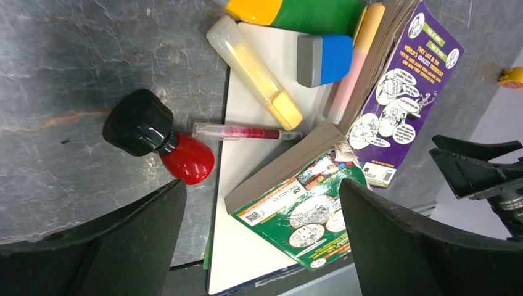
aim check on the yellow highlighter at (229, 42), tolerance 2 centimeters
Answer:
no
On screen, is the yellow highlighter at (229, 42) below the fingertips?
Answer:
no
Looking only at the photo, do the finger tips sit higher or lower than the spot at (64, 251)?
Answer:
higher
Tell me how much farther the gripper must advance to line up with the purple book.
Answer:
17.8 centimeters
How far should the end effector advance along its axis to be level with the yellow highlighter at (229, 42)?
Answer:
9.8 centimeters
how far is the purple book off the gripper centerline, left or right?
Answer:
right 17.7 centimeters
